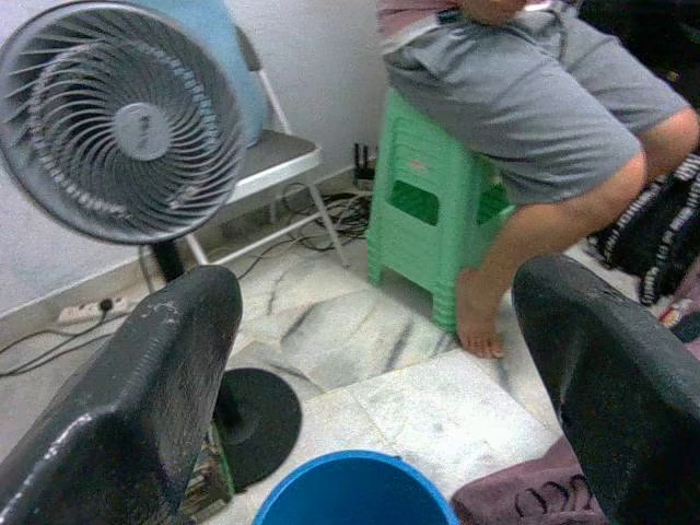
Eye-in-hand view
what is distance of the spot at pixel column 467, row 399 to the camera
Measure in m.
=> Its depth is about 0.973 metres.
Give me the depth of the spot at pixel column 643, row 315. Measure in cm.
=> Close to 6.9 centimetres.
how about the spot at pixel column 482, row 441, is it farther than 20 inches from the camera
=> yes
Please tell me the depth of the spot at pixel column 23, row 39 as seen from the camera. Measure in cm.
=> The depth is 42.0 centimetres.
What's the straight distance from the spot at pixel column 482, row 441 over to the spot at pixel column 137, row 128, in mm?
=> Around 824 millimetres, point to point.
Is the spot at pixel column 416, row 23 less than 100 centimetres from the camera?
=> yes
